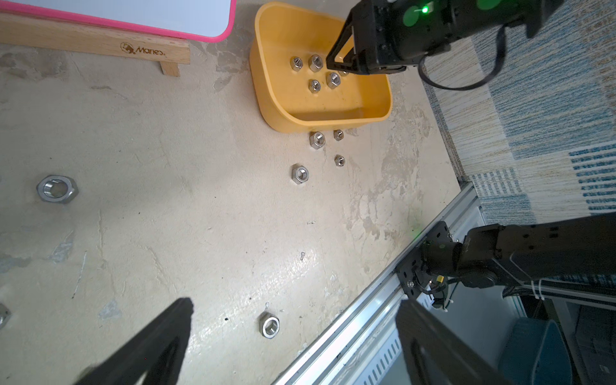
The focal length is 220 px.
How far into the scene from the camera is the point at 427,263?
435mm

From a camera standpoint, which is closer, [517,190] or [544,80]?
[544,80]

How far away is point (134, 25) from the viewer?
208 millimetres

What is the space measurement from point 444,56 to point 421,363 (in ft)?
2.31

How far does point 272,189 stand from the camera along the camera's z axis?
1.033 ft

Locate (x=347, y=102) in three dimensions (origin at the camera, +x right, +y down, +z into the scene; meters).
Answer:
(0.094, -0.151, 0.413)

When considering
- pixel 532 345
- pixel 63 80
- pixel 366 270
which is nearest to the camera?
pixel 63 80

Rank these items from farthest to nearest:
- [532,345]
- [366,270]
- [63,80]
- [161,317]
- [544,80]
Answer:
[532,345] → [544,80] → [366,270] → [63,80] → [161,317]

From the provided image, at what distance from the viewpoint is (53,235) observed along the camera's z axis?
0.658ft

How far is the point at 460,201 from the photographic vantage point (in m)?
0.57

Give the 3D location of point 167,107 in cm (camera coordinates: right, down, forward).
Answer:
(-15.9, -9.0, 26.3)

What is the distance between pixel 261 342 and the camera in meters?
0.28

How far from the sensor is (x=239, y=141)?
0.30 metres

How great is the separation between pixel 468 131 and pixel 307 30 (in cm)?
51.1

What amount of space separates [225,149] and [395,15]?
0.24 m

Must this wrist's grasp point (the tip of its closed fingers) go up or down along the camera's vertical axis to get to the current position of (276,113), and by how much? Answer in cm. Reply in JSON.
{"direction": "up", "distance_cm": 13.9}

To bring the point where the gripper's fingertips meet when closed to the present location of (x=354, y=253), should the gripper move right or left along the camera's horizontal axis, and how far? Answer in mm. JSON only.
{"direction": "right", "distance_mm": 97}

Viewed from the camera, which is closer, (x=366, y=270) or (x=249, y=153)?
(x=249, y=153)

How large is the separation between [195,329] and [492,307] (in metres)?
0.70

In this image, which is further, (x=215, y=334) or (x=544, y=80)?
(x=544, y=80)

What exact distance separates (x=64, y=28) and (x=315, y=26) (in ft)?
1.00

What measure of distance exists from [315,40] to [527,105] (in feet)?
1.63

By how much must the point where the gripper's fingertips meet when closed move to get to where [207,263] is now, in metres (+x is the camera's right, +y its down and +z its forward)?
(-0.109, 0.036, 0.165)

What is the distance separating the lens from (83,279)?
0.676 feet

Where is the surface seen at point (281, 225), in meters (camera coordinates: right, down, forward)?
(-0.025, 0.052, 0.314)

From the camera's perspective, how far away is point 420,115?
1.777 feet

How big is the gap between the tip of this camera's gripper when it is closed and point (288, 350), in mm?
254
